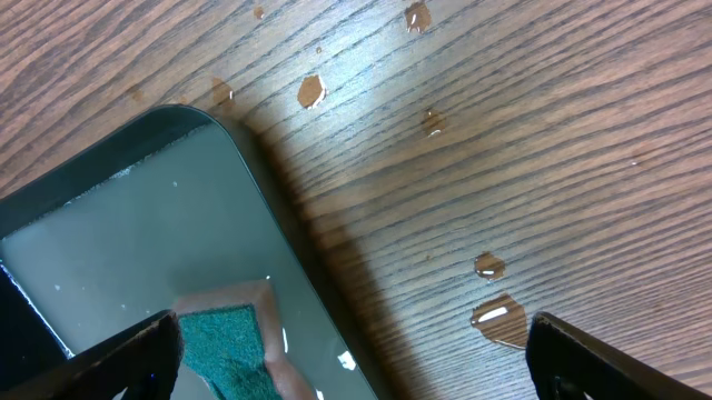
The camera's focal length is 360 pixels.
**Question:** wrist cam says up or down from the tool axis for the black tray @ (259, 186)?
A) up
B) down
**Answer:** A

**Question:** Is the green sponge @ (223, 345) less than 6 centimetres away from the gripper tips or not?
A) No
B) Yes
**Answer:** A

**Question:** Along the approach axis only, how far from the fingertips to the black tray @ (259, 186)?
A) 7.0 centimetres
B) 1.5 centimetres
C) 3.2 centimetres
D) 15.4 centimetres
**Answer:** A

**Question:** Should the hand be moved left or right to match up with the black tray @ (259, 186)?
A) right
B) left
**Answer:** B

